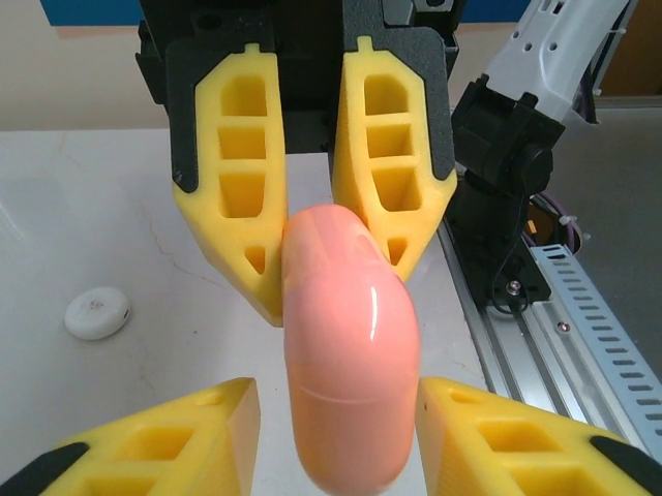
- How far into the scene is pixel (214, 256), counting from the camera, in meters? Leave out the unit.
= 0.094
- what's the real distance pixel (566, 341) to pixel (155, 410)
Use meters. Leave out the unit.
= 0.351
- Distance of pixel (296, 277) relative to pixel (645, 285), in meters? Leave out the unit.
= 0.445
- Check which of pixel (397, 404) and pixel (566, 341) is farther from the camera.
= pixel (566, 341)
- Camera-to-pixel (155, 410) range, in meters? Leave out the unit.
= 0.072
